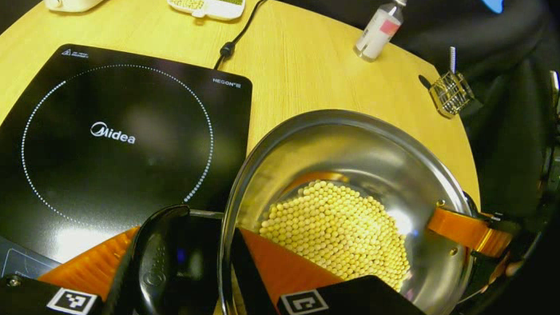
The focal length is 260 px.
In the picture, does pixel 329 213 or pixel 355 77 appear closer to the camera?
pixel 329 213

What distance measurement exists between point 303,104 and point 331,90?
0.078 metres

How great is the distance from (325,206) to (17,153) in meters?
0.288

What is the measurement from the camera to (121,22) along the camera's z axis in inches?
12.62

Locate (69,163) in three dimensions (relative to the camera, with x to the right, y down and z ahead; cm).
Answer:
(-17.2, 1.2, 16.0)

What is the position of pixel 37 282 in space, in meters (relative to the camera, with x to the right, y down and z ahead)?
(-0.073, 0.055, 0.047)

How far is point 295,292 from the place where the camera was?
0.278 ft

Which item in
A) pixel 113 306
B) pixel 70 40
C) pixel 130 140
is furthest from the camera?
pixel 70 40

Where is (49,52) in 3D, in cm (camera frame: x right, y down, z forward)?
(-34.5, -18.3, 24.0)

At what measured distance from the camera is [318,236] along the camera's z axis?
0.694 ft

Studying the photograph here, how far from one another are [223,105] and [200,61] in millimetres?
143

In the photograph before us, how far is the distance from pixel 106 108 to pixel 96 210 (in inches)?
4.51

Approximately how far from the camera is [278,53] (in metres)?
0.427

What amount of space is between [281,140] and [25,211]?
213mm

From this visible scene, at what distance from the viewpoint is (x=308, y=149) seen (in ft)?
0.704

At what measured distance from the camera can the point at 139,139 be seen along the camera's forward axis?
0.199 meters

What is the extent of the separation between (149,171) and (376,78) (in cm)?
49.9

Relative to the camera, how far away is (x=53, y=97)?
0.566ft

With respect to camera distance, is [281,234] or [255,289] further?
[281,234]

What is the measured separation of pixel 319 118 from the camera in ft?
0.637

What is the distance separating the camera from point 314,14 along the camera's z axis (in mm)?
574

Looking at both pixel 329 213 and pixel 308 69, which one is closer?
pixel 329 213

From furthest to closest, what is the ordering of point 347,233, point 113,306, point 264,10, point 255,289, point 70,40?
point 264,10, point 70,40, point 347,233, point 255,289, point 113,306
